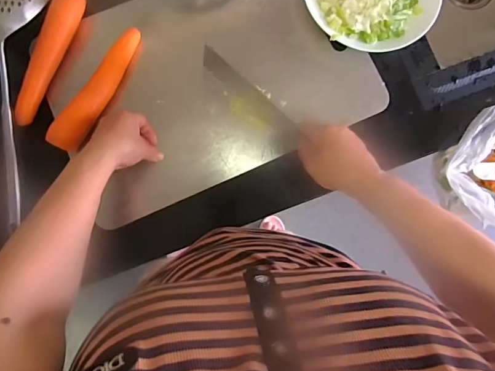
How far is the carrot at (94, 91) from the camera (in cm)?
50.5
